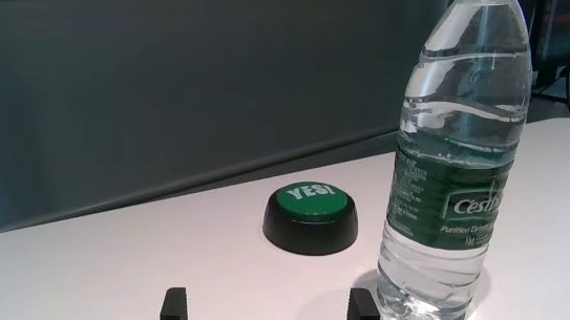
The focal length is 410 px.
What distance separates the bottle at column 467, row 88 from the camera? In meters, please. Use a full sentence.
In this image, the depth of the bottle at column 467, row 88 is roughly 0.199 meters.
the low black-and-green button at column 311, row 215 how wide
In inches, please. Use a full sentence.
The estimated width of the low black-and-green button at column 311, row 215 is 3.1 inches.
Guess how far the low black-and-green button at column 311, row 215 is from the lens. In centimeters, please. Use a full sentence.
From the lens, the low black-and-green button at column 311, row 215 is about 33.7 centimeters away.
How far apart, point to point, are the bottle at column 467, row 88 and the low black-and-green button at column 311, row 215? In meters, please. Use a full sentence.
The distance of the bottle at column 467, row 88 from the low black-and-green button at column 311, row 215 is about 0.164 meters.
